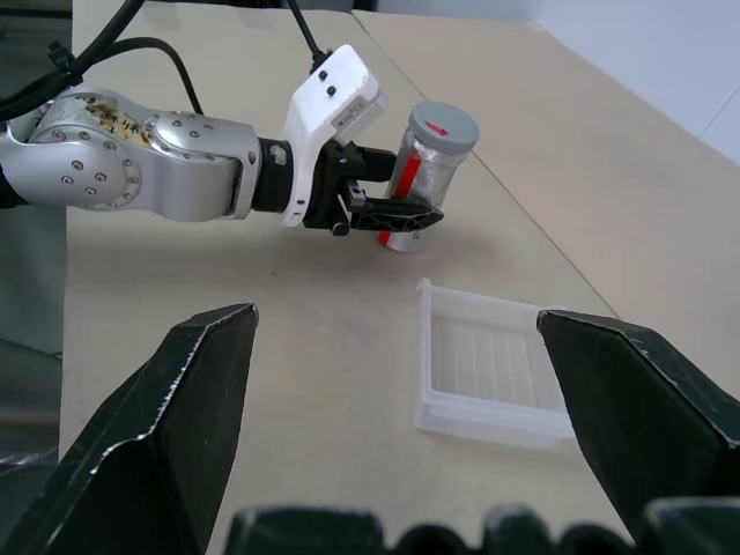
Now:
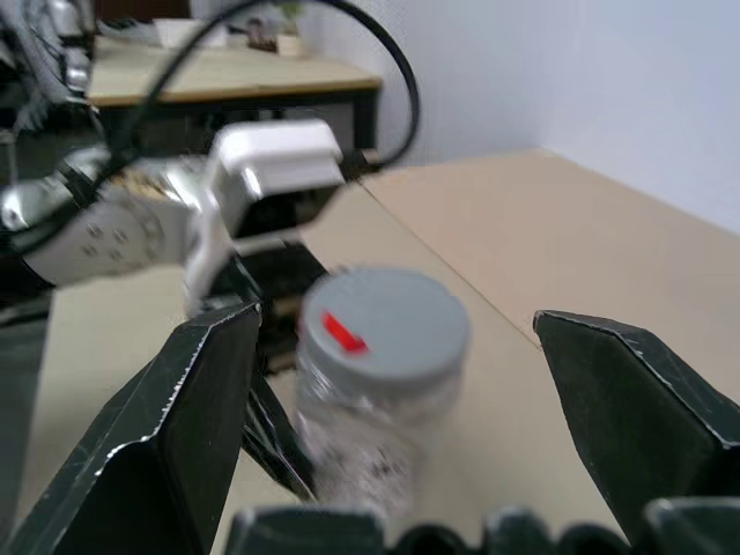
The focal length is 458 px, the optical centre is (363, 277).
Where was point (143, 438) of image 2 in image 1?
on the gripper
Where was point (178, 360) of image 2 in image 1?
on the gripper
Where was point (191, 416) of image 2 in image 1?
on the gripper
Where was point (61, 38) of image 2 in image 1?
out of view
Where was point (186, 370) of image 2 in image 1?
on the gripper
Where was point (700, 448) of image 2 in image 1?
on the gripper
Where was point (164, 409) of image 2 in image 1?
on the gripper
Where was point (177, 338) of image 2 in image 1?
on the gripper
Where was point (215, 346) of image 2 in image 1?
on the gripper
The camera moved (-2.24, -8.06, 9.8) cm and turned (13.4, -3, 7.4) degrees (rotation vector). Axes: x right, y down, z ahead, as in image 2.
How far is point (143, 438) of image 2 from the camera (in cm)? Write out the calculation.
Same point in image 1: it moves with the camera, so can't triangulate
Depth ≈ 5.7 cm
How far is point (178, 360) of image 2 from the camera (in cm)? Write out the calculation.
Same point in image 1: it moves with the camera, so can't triangulate
Depth ≈ 6.8 cm
